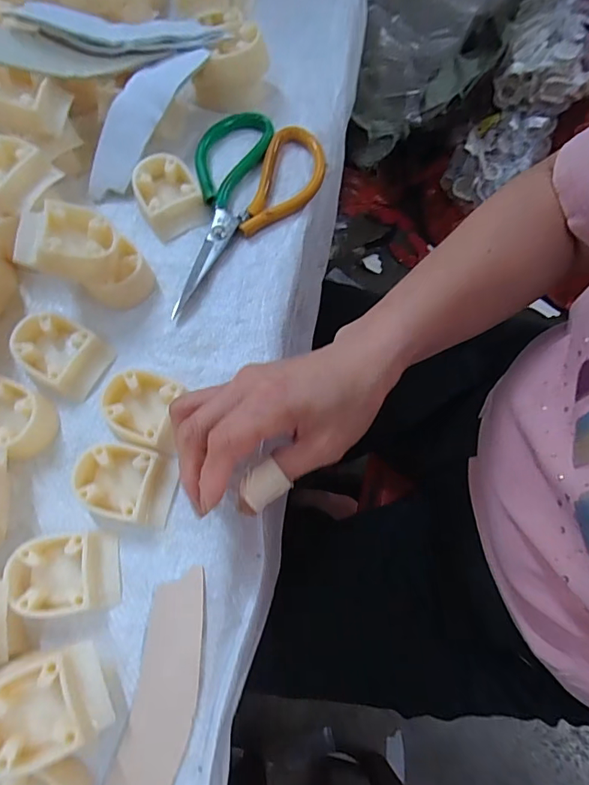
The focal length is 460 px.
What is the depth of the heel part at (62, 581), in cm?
27.1
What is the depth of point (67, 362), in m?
0.304
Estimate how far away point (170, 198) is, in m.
0.340
